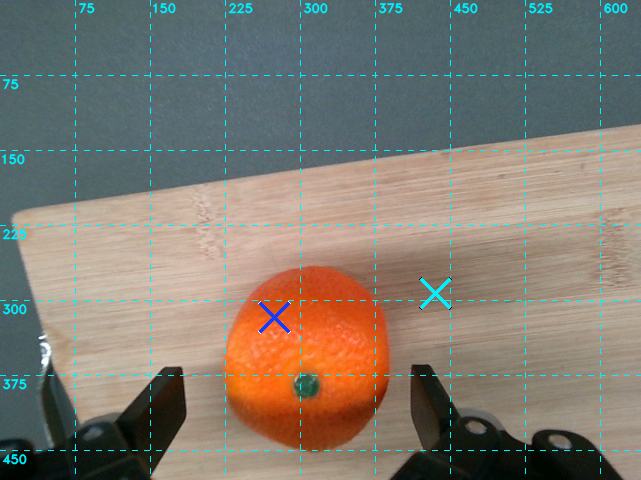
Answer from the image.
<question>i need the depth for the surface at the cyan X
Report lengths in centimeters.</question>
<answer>18.0</answer>
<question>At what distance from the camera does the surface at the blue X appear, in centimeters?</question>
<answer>13.5</answer>
